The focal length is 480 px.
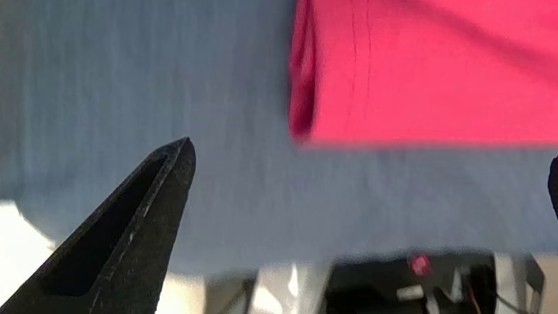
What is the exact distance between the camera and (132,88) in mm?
174

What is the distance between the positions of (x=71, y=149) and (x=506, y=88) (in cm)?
16.9

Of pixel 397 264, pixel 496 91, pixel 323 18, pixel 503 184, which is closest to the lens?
pixel 323 18

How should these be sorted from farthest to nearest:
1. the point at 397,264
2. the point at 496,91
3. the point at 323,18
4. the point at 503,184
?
the point at 397,264 → the point at 503,184 → the point at 496,91 → the point at 323,18

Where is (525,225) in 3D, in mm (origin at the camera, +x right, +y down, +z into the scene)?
(141, 39, 258)

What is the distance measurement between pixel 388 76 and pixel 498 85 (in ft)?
0.177

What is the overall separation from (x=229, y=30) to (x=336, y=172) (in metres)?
0.070

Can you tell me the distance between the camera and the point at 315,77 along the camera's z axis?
158mm

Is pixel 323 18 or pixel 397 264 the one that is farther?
pixel 397 264

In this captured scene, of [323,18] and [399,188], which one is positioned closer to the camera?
[323,18]

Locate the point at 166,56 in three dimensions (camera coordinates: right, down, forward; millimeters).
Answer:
(-38, -34, 169)

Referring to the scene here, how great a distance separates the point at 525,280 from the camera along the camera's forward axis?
2.346ft

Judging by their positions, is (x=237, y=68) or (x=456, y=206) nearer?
(x=237, y=68)

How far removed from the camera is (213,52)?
16.8 cm

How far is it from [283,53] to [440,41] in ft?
0.183

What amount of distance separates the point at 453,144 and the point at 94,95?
143 mm

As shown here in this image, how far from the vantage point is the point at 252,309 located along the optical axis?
603mm

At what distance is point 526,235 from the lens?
26.6 centimetres

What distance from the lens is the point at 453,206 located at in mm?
228

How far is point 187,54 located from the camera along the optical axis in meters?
0.168

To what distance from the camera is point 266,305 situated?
60.0 cm

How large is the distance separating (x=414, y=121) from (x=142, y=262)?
0.391ft

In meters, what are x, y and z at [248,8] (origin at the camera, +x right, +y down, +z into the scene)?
(-0.010, -0.049, 0.164)
